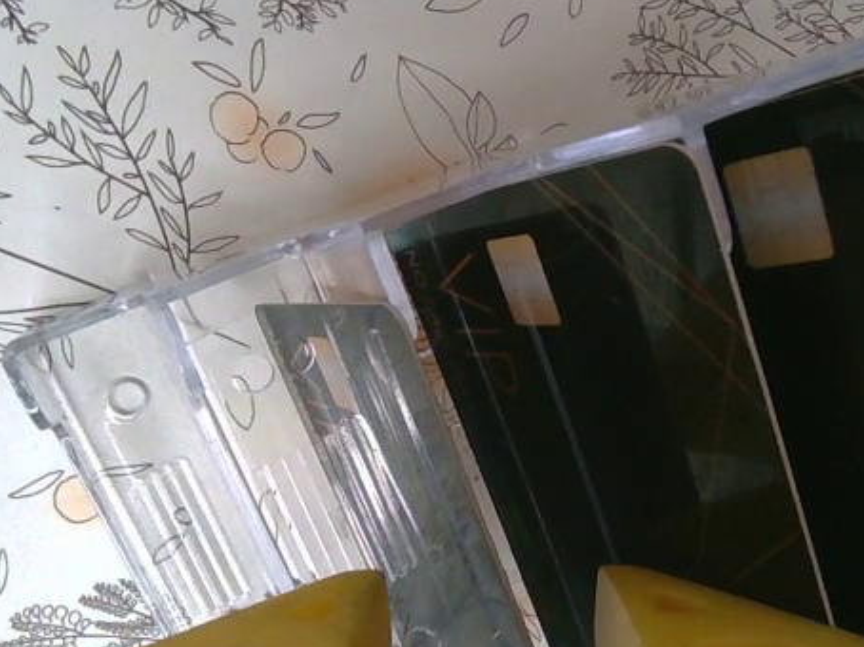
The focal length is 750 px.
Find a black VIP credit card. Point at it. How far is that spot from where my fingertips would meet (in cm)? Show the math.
Where the fingertips would meet: at (494, 602), depth ≈ 9.3 cm
Black VIP credit card: at (575, 301), depth ≈ 7.9 cm
Ahead = object depth - fingertip depth = 7.9 - 9.3 = -1.4 cm
Right of the fingertips ≈ 0.8 cm
Down from the fingertips ≈ -3.7 cm
Straight-line distance = √(ahead² + right² + down²) = √((-1.4)² + 0.8² + (-3.7)²) = 4.0 cm
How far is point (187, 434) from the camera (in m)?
0.144
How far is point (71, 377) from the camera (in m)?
0.136
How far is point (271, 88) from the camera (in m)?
0.141
